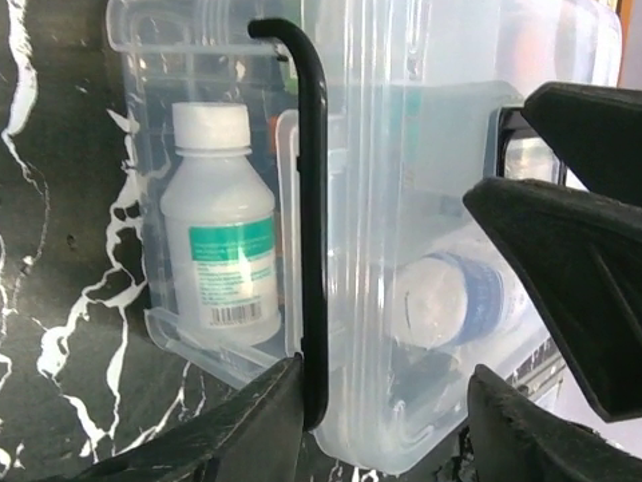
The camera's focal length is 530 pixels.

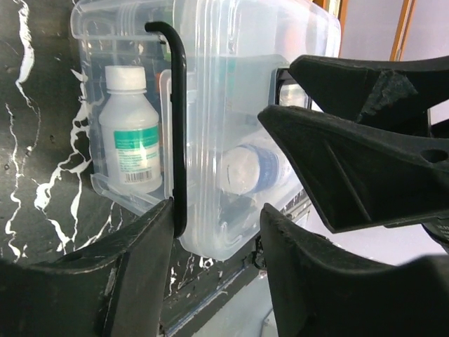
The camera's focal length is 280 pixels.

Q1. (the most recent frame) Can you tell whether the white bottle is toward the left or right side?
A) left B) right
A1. A

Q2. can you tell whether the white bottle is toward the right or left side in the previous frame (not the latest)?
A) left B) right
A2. A

